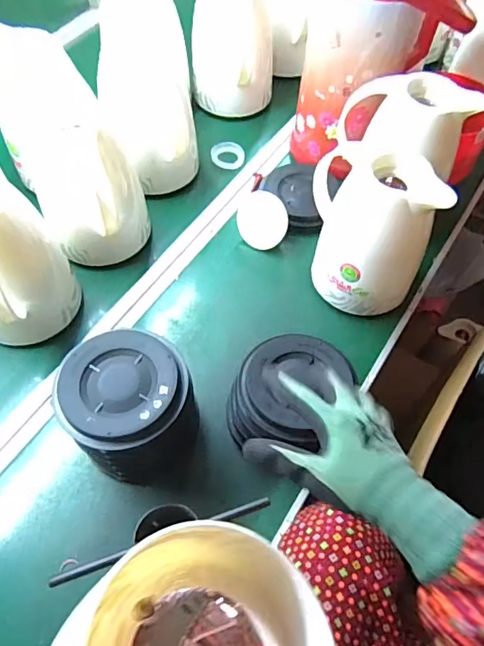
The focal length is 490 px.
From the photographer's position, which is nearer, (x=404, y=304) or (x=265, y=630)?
(x=265, y=630)

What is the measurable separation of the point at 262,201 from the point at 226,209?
93 millimetres

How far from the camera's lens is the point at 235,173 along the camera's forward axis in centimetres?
94.7

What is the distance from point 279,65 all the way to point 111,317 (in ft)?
2.188

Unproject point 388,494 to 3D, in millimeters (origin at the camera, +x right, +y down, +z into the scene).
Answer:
(111, 129, 350)

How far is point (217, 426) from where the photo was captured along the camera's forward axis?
0.645 meters

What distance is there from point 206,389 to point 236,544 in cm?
37.4

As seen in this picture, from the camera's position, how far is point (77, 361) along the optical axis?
0.543m

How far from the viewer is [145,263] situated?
82.0 centimetres

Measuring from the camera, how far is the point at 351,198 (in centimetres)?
68.2

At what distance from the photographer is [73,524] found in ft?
1.875

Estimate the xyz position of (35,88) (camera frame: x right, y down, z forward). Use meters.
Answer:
(-0.304, -0.339, 0.779)

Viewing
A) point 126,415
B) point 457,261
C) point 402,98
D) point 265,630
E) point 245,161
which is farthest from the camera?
point 457,261

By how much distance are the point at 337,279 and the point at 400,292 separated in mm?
108

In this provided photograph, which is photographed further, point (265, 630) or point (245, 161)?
point (245, 161)

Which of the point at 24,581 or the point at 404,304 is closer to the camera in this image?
the point at 24,581

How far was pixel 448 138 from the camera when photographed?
2.414 feet

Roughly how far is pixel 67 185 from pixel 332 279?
17.32 inches

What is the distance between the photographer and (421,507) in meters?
0.339

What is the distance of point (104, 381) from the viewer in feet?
1.755

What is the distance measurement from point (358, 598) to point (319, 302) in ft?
1.462

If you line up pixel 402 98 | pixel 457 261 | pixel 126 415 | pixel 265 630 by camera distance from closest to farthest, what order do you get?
pixel 265 630
pixel 126 415
pixel 402 98
pixel 457 261

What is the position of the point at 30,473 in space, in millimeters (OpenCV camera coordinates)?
(-270, 193, 607)
